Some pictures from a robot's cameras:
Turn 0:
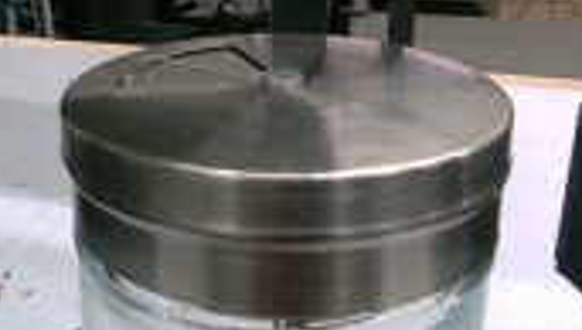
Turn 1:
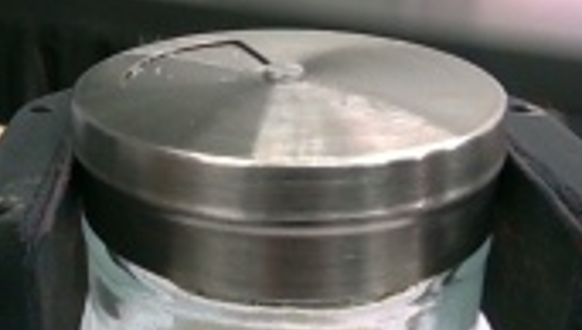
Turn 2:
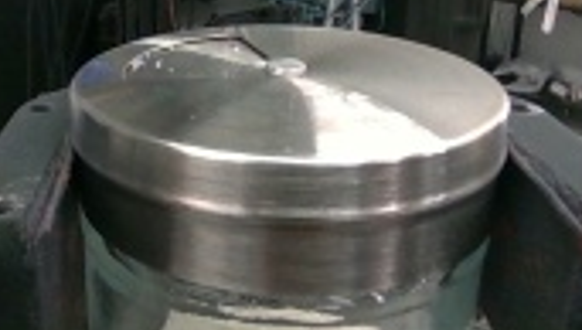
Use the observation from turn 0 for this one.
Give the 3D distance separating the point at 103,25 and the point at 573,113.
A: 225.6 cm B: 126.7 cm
A: 225.6 cm
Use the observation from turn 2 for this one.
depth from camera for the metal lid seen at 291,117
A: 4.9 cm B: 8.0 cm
B: 8.0 cm
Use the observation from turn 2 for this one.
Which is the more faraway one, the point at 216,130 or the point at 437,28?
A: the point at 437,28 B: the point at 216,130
A: the point at 437,28
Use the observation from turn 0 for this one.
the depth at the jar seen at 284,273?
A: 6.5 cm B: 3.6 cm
A: 6.5 cm
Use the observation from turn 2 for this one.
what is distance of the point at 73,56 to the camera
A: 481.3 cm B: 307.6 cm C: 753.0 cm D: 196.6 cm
D: 196.6 cm
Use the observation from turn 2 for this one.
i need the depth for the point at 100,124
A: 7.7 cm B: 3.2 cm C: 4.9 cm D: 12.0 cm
A: 7.7 cm
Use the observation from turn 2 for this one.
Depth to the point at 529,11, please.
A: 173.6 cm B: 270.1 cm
B: 270.1 cm
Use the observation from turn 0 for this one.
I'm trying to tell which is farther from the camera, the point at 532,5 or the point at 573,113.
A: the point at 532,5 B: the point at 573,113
A: the point at 532,5
